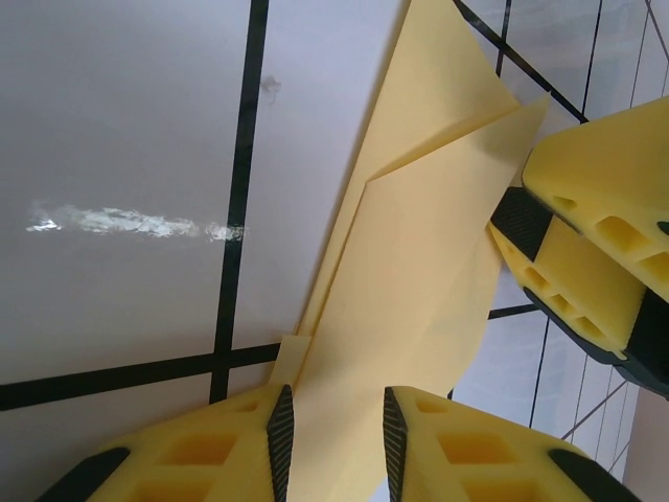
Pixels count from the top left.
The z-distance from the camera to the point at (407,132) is 11.5 cm.
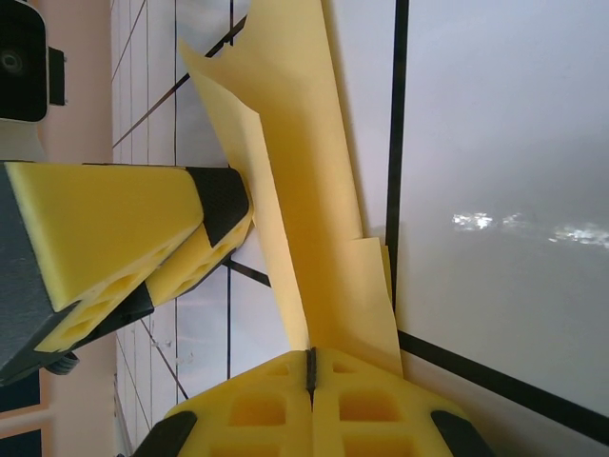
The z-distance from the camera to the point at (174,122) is 25.0 cm.
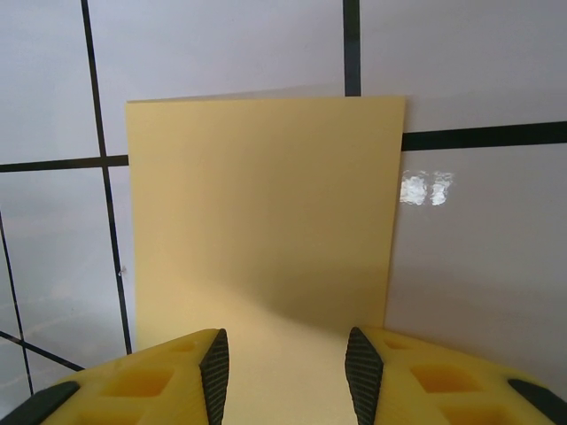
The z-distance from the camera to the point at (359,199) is 8.6 cm.
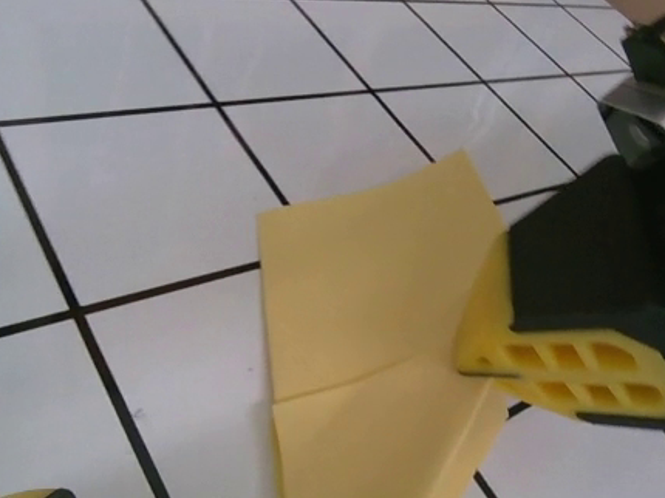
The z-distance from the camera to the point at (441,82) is 40.3 cm.
